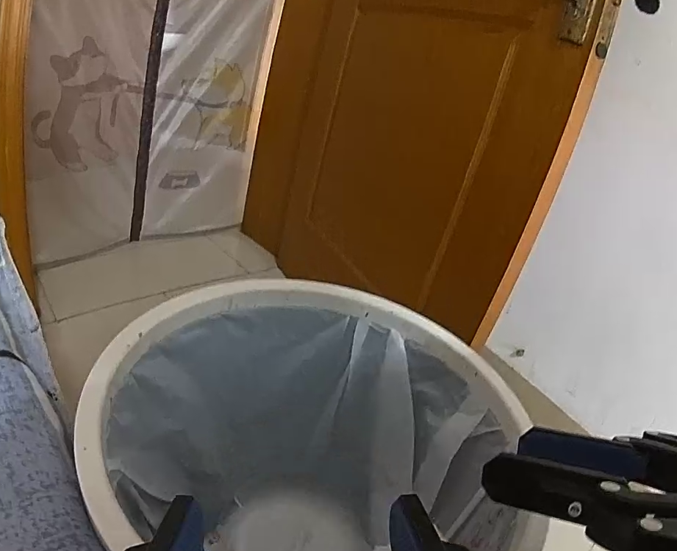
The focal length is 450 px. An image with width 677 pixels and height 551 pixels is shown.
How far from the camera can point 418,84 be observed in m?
0.839

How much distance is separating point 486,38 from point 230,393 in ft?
2.319

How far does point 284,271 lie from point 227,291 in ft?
3.681

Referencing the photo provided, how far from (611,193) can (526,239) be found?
1.391 ft

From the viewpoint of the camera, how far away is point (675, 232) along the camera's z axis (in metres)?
0.779

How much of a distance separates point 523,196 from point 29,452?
67.2 centimetres

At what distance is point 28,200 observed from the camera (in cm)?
103.2

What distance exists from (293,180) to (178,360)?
110.2cm

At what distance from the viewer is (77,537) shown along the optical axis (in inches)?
4.73

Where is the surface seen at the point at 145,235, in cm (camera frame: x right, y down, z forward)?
(-61.7, -15.2, 138.4)

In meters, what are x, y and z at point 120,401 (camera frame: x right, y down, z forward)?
(-0.108, 0.059, 0.199)

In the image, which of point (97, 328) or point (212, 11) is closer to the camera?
point (97, 328)

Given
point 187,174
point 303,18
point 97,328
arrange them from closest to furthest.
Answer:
1. point 97,328
2. point 303,18
3. point 187,174

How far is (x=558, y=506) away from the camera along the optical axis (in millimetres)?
120

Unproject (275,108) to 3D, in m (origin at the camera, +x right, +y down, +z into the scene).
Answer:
(-0.185, -0.537, 1.357)

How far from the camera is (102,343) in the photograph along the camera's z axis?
0.953 meters

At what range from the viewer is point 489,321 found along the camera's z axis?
0.733m

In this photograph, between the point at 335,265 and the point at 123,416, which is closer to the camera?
the point at 123,416

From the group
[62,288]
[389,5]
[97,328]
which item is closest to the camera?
[389,5]

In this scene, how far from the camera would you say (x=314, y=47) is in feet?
3.846

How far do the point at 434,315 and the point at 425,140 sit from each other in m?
0.335

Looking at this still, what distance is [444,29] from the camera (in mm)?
758

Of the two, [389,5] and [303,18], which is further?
[303,18]
